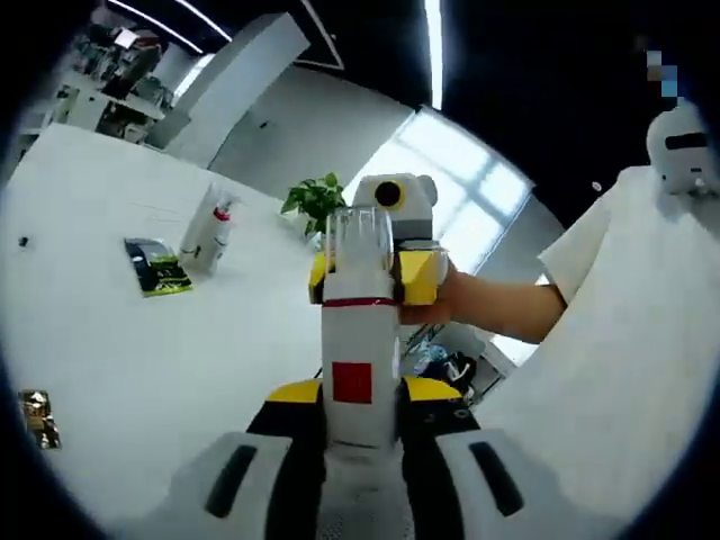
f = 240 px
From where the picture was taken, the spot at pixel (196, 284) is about 0.377 m away.
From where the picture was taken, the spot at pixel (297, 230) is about 1.243 m away.
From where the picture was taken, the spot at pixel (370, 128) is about 2.601 m away.
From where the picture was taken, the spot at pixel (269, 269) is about 0.668 m away.
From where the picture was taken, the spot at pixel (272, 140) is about 2.837 m away.
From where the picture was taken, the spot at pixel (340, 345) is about 0.090 m away.
